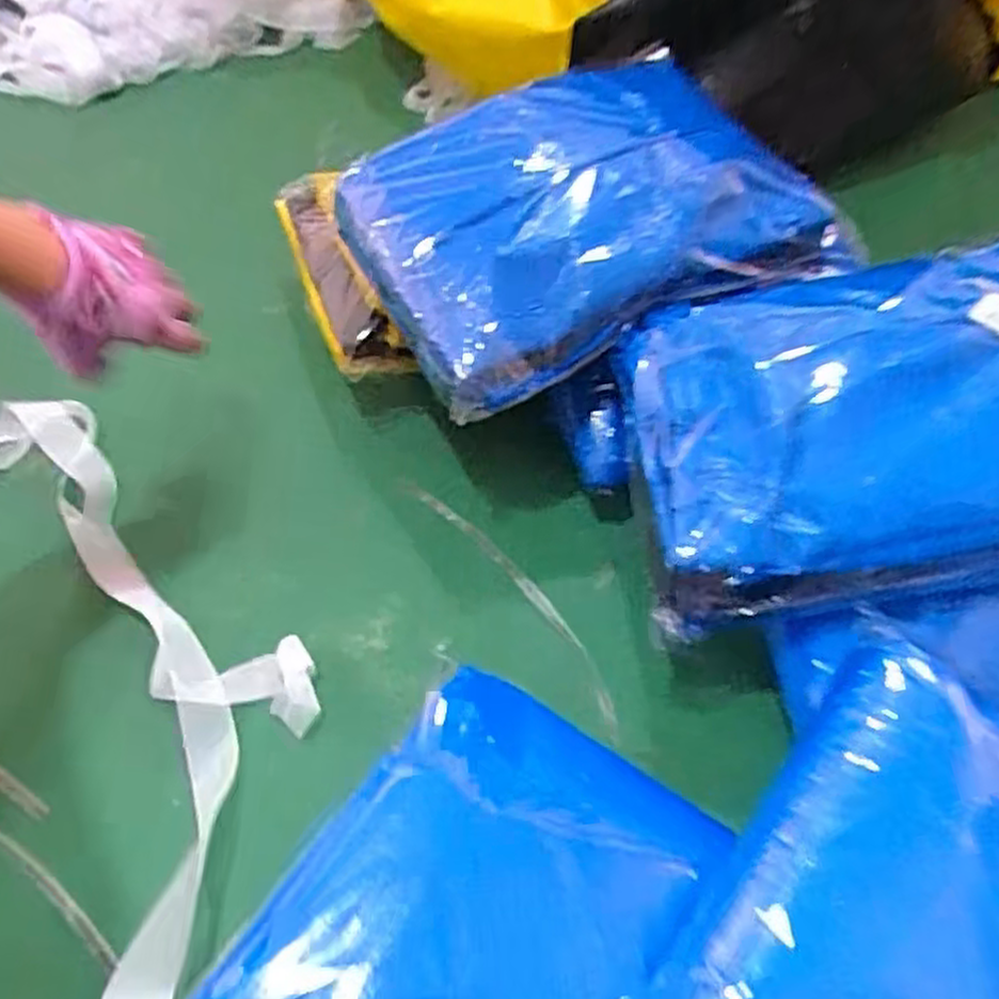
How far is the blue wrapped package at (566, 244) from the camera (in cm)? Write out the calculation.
Opposite edges: (398, 331), (796, 170)
Actual size ≈ 31.9 cm
Apparent size = √((796 − 398)² + (331 − 170)²) = 429 px
Focal length ≈ 840 px
Depth = focal length × actual size ÷ apparent size = 840 × 31.9 ÷ 429 = 62.5 cm
